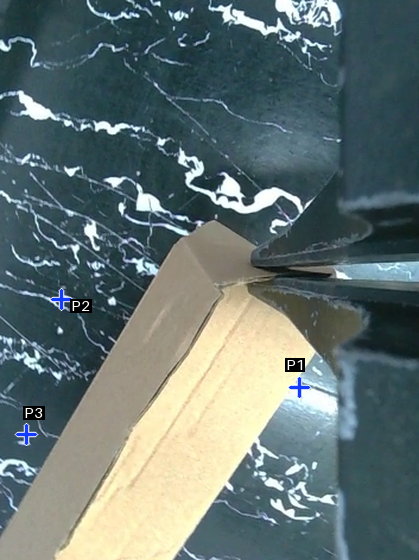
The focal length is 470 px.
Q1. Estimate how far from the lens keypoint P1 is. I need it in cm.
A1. About 36.2 cm.

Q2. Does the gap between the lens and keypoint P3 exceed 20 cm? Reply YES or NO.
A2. YES.

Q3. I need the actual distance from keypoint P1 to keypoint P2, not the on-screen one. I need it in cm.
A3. About 19.7 cm.

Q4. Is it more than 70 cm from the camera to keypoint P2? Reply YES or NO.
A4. NO.

